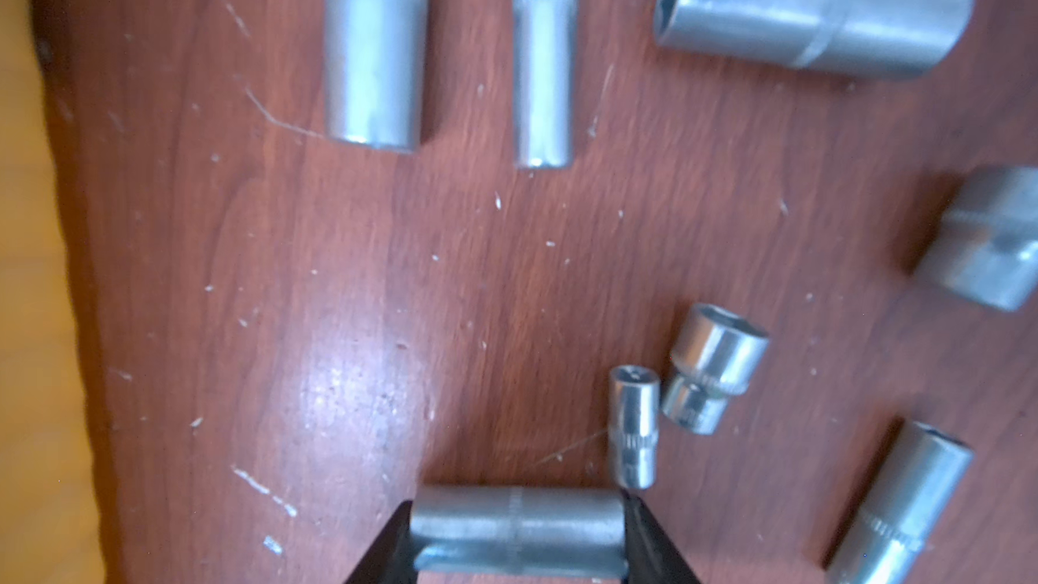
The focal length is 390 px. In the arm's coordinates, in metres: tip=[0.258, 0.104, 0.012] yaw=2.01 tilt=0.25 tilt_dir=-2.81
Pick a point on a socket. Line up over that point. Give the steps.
Socket: pixel (515, 531)
Where the gripper would land: (530, 525)
Offset right in the picture ≈ -0.003 m
Offset up in the picture ≈ 0.007 m
Picture right, in the arm's axes = (cos(yaw), sin(yaw)) = (cos(2.01), sin(2.01)) = (-0.425, 0.905)
Picture up, in the arm's axes = (-sin(yaw), cos(yaw)) = (-0.905, -0.425)
Move = offset right · picture right + offset up · picture up = -0.003 · (-0.425, 0.905) + 0.007 · (-0.905, -0.425) = (-0.005, -0.006) m
Target = tip + move = (0.258, 0.104) + (-0.005, -0.006) = (0.253, 0.098) m
Length of the move = √((-0.005)² + (-0.006)²) = 0.008 m
Already lined up (within 0.02 m)? 0.008 < 0.02, so yes
